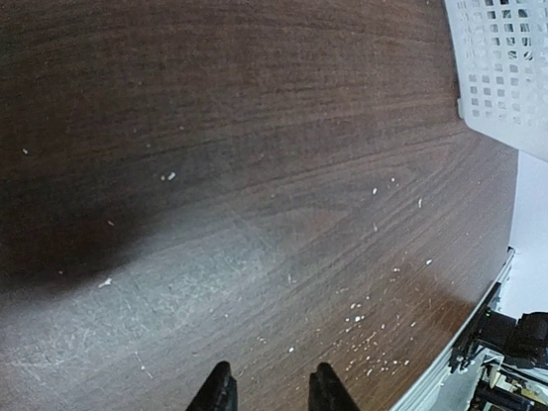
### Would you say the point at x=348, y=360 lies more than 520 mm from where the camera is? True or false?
false

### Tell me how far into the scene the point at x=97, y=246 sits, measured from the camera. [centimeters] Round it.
approximately 11 cm

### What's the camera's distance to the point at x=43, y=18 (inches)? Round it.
approximately 3 in

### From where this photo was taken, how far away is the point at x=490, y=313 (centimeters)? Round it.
approximately 46 cm

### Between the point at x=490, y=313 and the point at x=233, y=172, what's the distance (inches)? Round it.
approximately 21 in

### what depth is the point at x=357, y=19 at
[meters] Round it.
approximately 0.17 m

